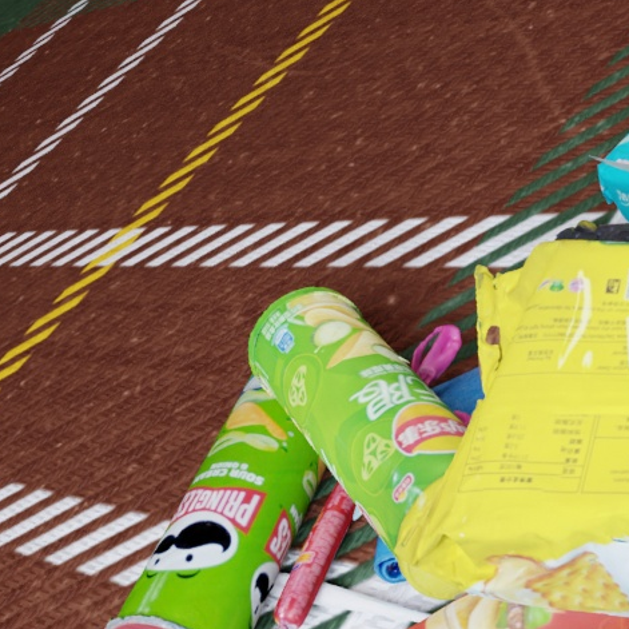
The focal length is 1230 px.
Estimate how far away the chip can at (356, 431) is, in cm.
63.7
